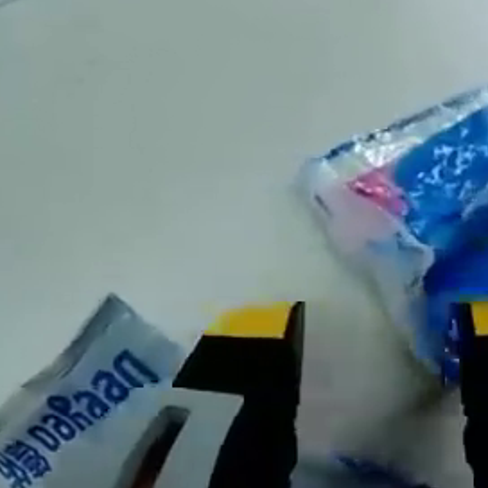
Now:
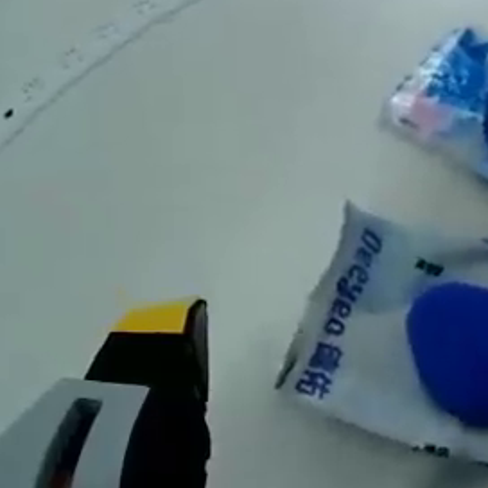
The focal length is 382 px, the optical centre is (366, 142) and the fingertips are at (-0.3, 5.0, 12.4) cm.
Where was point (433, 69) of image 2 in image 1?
[419, 137]
